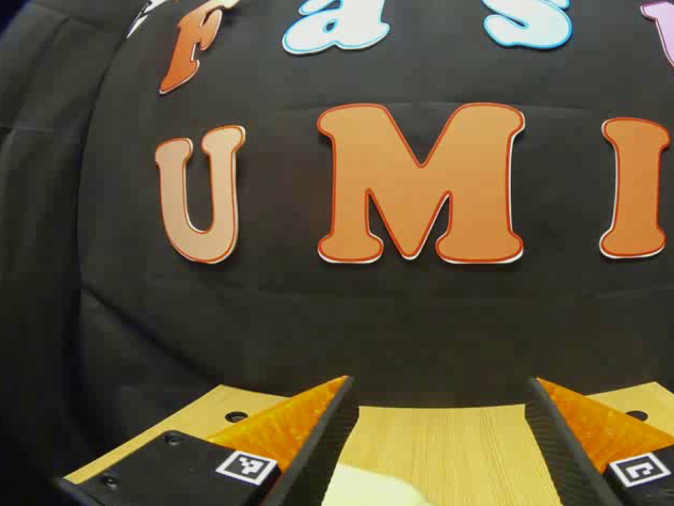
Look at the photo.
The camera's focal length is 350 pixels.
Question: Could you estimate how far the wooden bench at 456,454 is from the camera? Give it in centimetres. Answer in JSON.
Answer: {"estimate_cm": 51.6}

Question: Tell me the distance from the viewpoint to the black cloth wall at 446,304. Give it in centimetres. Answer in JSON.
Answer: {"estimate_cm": 63.2}

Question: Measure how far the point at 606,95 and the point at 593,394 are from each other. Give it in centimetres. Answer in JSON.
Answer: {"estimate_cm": 77.1}

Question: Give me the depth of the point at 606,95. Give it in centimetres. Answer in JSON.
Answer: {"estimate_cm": 46.7}

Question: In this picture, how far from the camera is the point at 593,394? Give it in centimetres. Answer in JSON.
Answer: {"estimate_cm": 55.0}

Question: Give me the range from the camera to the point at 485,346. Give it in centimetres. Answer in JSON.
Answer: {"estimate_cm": 62.2}

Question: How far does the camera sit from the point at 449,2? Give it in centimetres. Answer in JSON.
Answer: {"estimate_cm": 53.2}

